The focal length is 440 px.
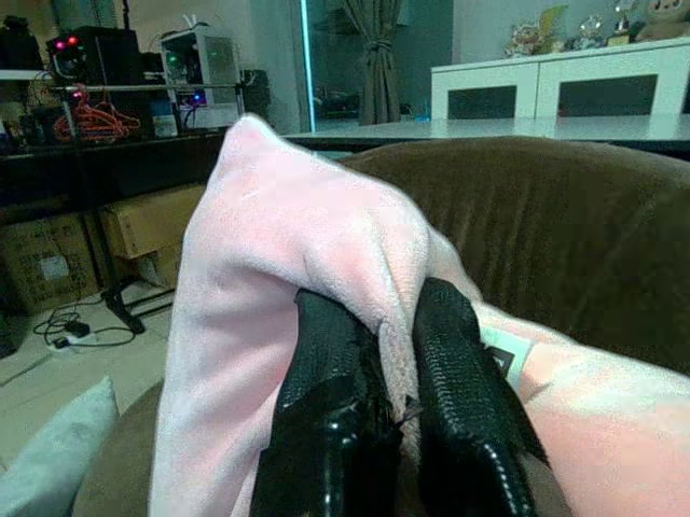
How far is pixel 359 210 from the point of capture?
9.4 centimetres

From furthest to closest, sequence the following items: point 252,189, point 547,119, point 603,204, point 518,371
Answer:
point 547,119 > point 603,204 > point 252,189 > point 518,371

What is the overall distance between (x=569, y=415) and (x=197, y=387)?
94mm

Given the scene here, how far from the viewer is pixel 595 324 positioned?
0.48 meters

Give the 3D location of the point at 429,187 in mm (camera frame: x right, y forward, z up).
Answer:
(134, 703, 107)

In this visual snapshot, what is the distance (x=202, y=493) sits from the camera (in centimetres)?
11.1

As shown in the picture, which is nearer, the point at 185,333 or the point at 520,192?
the point at 185,333

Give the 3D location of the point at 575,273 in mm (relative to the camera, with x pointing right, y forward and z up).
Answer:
(274, 522, -22)

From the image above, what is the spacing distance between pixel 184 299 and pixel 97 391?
0.73m

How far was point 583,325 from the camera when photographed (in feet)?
1.63

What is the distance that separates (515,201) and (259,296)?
569mm

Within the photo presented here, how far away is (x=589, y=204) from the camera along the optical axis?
53.6 centimetres

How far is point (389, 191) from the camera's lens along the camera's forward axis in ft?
0.35

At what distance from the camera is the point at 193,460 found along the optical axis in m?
0.12

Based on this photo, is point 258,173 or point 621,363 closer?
point 621,363

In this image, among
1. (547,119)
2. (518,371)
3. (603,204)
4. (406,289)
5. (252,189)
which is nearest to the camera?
(406,289)

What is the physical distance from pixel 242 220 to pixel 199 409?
0.05 meters

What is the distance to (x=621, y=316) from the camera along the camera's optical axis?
17.64 inches

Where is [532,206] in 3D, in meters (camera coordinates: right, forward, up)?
(0.251, 0.590, 0.066)

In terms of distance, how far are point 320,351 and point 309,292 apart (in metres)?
0.02

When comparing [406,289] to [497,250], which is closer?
[406,289]

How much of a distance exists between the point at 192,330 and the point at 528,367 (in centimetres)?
9.0

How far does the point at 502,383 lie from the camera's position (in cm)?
6.2
